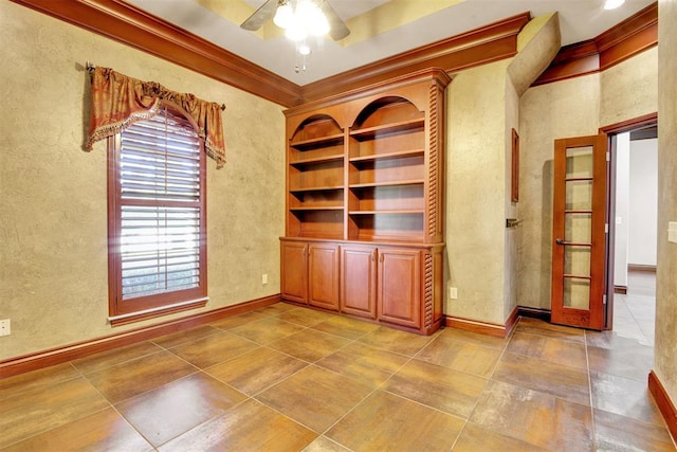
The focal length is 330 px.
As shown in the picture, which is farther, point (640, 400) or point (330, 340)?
point (330, 340)

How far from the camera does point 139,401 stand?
2066 millimetres

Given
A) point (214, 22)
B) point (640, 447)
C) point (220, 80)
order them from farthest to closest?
point (220, 80) > point (214, 22) > point (640, 447)

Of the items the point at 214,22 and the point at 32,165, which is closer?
the point at 32,165

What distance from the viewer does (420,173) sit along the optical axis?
3.67 metres

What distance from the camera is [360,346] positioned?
9.75 feet

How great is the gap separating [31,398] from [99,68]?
2469mm

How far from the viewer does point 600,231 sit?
3393 millimetres

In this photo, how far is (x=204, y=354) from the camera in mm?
2801

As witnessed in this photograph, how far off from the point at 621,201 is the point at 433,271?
3.86m

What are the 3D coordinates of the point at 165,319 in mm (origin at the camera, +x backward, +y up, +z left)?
(-3244, -923, 1716)

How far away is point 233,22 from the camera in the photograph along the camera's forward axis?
3064 millimetres

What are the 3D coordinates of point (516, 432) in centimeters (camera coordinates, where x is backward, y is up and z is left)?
(-178, -112, -97)

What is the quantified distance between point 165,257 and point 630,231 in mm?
9165

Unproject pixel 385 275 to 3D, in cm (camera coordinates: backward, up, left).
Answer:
(-349, -53, -50)

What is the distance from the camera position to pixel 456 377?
94.3 inches

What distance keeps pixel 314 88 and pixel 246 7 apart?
1442 millimetres

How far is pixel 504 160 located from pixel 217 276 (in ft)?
10.7

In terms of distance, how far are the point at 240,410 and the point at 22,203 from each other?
2.19 m

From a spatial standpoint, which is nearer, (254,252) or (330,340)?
(330,340)

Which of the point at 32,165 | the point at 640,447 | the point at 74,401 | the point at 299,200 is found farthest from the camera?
the point at 299,200

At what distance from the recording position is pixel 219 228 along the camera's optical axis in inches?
145

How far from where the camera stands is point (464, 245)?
3.39 m
